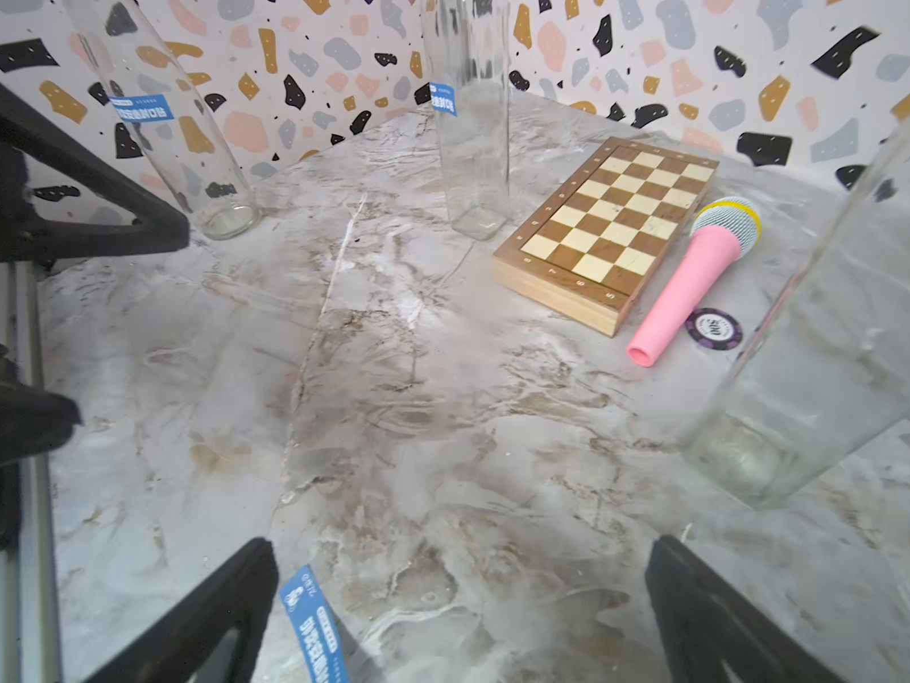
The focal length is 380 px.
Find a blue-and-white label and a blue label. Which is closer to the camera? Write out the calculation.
Blue-and-white label: at (147, 107), depth ≈ 35.4 cm
Blue label: at (302, 596), depth ≈ 22.3 cm
Comparison: 22.3 < 35.4
Closer: blue label
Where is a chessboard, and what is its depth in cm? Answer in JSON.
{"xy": [579, 259], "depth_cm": 32.8}
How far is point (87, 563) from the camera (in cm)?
24.7
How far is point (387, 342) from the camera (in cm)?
33.5
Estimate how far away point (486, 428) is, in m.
0.275
